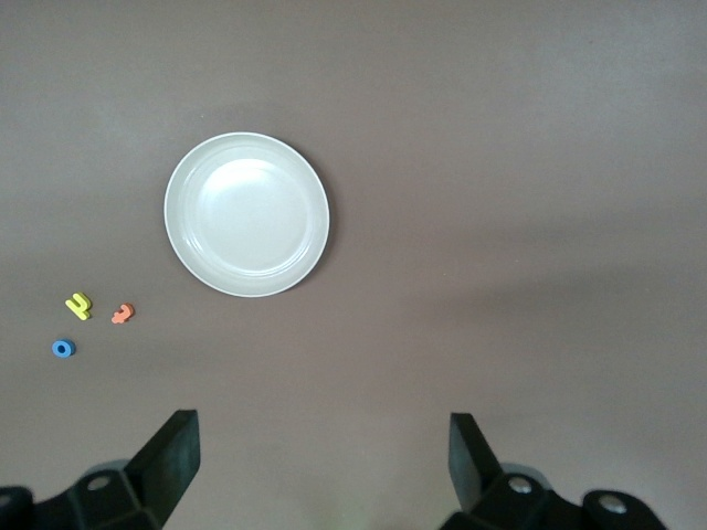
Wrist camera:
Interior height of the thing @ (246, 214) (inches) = 0.8
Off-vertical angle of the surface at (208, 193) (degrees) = 84
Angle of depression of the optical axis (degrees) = 76
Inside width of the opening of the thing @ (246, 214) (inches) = 7.4
